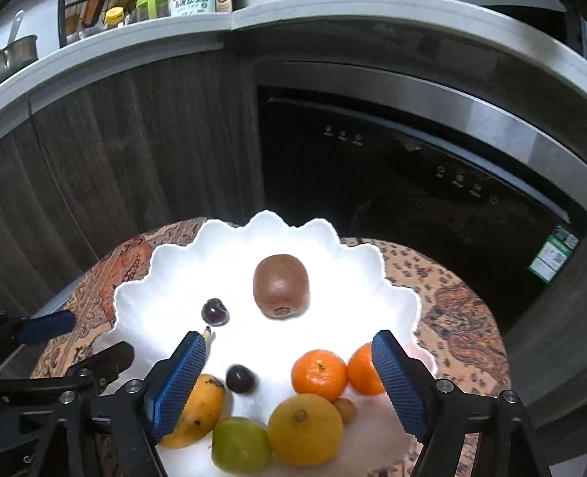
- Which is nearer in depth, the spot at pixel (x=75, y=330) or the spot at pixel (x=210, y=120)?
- The spot at pixel (x=75, y=330)
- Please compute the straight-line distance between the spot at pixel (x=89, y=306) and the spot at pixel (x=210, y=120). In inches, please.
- 15.7 inches
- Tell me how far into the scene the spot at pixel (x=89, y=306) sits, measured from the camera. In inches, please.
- 10.3 inches
